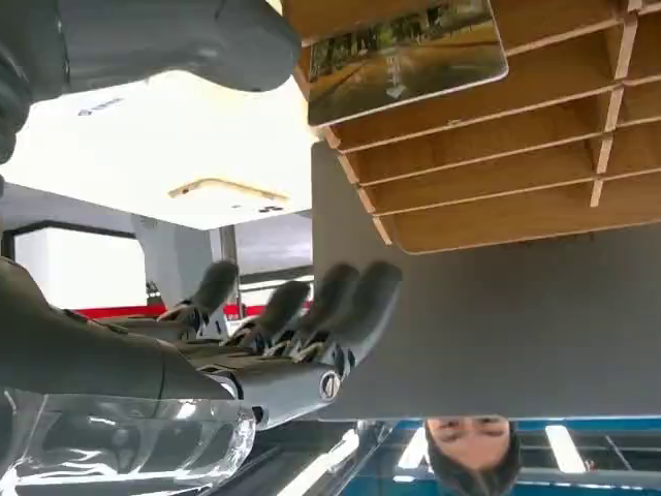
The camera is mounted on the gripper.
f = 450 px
Q1. Where in the image can you see a card?
A1. [406, 58]

Q2. am i right that point [34, 254] is further from camera than point [617, 440]
Reply YES or NO.
A2. NO

